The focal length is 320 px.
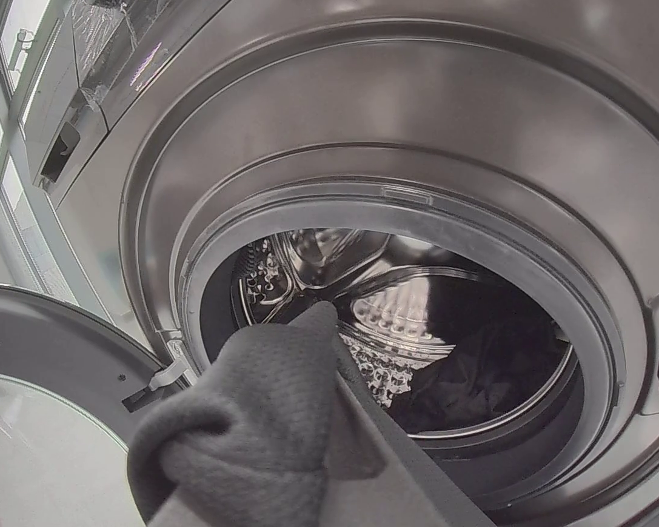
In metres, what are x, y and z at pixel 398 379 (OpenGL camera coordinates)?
(0.113, -0.191, -0.516)

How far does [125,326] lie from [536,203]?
15.48 inches

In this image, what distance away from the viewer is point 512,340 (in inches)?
15.51

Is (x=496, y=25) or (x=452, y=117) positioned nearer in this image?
(x=496, y=25)

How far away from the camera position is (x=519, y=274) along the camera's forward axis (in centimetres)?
12.7

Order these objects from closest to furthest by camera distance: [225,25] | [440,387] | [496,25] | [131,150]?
[496,25]
[225,25]
[131,150]
[440,387]

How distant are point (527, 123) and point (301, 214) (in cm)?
10.6

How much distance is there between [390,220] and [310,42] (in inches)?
3.27

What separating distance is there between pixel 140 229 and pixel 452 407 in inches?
15.15

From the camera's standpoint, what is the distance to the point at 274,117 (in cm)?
13.7

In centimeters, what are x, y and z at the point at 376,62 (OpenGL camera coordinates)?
(2.0, 7.7, -10.5)

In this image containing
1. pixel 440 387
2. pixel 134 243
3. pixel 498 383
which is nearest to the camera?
pixel 134 243

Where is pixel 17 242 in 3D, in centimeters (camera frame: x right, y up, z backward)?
(-321.0, 2.9, -234.5)

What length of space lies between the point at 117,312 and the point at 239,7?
0.350m

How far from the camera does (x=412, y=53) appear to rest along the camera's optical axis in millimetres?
99

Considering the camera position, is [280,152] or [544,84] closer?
[544,84]

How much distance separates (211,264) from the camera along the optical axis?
0.201m

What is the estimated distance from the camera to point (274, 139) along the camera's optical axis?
0.145 metres

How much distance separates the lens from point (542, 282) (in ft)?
0.409

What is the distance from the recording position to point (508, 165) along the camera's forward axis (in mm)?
112

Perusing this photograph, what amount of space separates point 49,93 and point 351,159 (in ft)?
0.917

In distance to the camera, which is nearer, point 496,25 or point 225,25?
point 496,25

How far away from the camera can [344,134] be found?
0.429ft
